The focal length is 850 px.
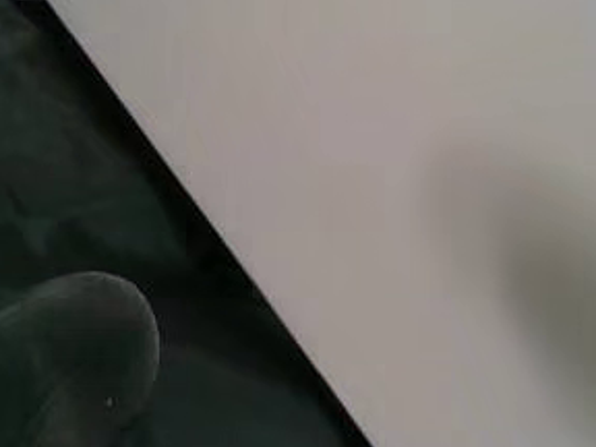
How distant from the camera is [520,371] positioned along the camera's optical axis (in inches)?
5.34

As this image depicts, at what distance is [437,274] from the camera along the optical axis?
0.504 feet

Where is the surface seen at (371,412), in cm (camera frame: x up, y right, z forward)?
(-4.6, 1.8, 20.0)

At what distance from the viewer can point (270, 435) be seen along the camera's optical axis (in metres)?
0.243

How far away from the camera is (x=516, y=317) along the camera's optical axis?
0.135 metres

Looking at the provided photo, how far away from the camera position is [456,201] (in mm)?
146

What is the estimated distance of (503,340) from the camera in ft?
0.456

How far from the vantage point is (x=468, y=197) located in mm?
142

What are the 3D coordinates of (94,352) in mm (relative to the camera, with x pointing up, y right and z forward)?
(-13, -20, 82)

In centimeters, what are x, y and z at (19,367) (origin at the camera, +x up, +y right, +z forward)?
(-1.2, -2.3, 7.1)

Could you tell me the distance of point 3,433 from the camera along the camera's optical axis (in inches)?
2.58

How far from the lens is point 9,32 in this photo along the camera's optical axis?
1.166 feet
